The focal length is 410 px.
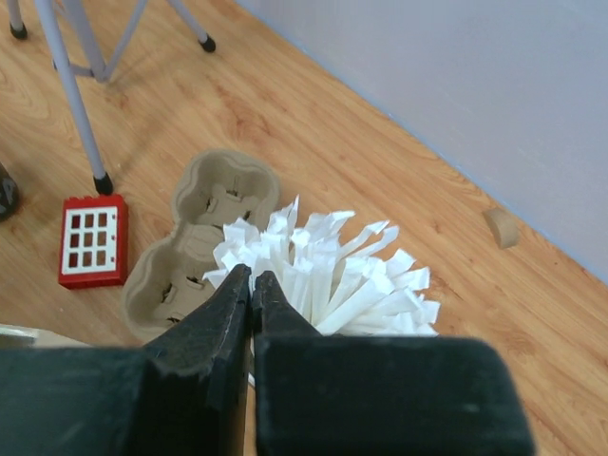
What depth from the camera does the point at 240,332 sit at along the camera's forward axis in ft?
0.298

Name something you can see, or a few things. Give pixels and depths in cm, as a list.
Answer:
- beige pulp tray [196,238]: 39.6 cm

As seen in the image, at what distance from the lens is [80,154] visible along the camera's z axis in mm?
486

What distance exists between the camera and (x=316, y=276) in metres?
0.244

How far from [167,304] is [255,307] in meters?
0.336

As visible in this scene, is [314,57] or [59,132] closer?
[59,132]

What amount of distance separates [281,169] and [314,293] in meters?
0.305

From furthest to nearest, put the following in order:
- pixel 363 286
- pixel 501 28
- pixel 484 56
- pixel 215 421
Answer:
pixel 484 56 > pixel 501 28 > pixel 363 286 > pixel 215 421

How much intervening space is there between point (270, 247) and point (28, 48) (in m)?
0.526

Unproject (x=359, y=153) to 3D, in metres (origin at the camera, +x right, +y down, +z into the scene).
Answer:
(0.072, -0.099, 0.550)

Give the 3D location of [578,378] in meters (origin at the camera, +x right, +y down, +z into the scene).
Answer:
(0.309, 0.171, 0.486)

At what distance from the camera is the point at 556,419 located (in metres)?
0.466

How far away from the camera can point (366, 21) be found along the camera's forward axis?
493mm

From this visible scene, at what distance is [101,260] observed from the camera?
41.3cm

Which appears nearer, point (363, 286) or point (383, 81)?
point (363, 286)

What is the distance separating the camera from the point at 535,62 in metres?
0.404

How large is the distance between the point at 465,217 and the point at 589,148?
5.95 inches

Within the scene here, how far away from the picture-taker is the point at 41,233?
0.443m
